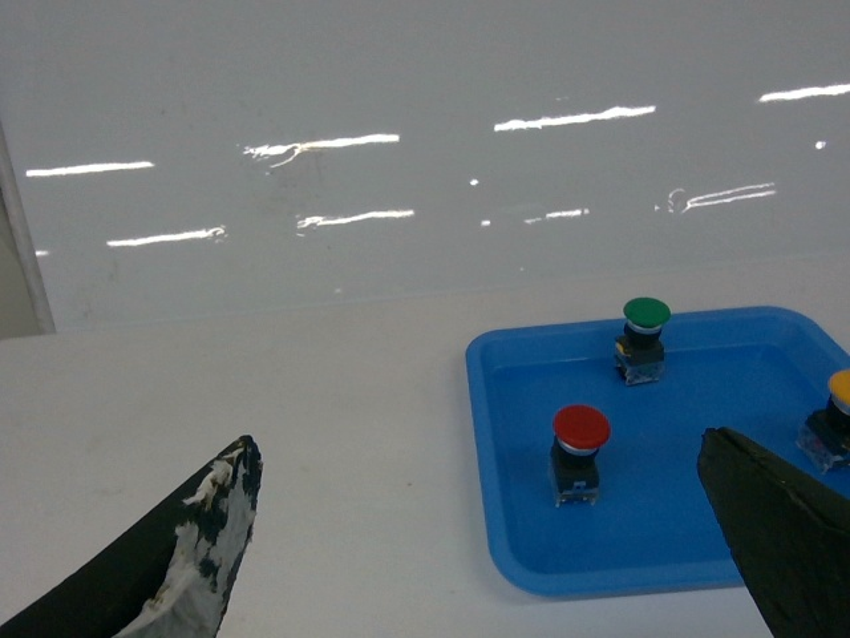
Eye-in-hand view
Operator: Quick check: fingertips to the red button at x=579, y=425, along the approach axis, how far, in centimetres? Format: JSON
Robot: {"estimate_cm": 20.3}
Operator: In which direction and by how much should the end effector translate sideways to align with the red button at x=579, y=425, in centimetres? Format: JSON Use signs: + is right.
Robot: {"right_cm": 9.0}
